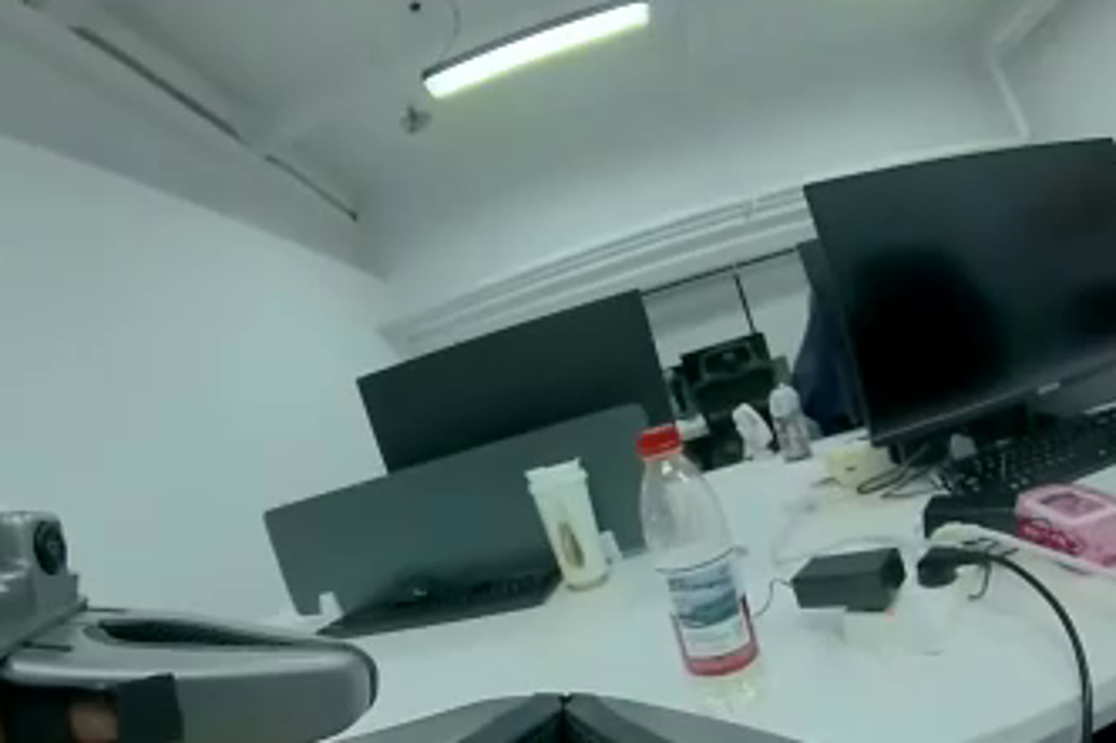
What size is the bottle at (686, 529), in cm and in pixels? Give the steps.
Actual span ≈ 19.3 cm
Opposite edges: (656, 429), (729, 673)
Apparent span = √((729 − 656)² + (673 − 429)²) = 255 px
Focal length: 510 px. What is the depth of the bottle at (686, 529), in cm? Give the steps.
Distance = focal length × actual span ÷ apparent span = 510 × 19.3 ÷ 255 = 38.6 cm
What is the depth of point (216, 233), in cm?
210.8
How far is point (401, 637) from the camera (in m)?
0.765
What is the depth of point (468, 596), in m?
0.824
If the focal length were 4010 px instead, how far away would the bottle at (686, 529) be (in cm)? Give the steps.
Distance = focal length × actual span ÷ apparent span = 4010 × 19.3 ÷ 255 = 303.5 cm
